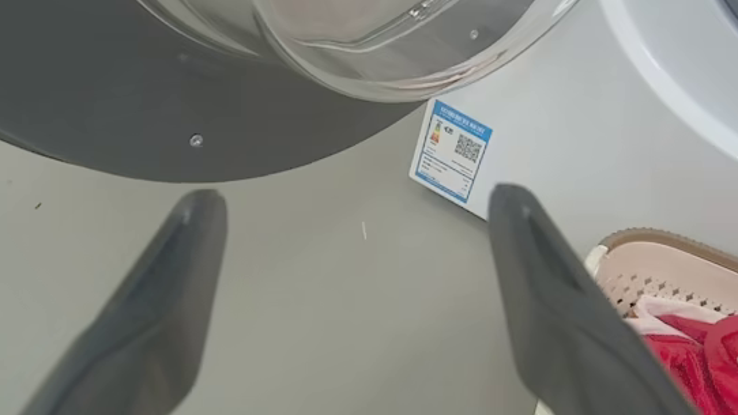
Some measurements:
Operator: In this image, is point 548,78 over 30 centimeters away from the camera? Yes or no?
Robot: Yes
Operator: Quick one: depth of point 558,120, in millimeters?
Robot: 596 millimeters
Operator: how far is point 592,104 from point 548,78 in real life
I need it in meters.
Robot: 0.044 meters
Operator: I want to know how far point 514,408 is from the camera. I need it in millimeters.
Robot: 608 millimeters
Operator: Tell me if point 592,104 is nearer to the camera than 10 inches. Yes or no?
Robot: No
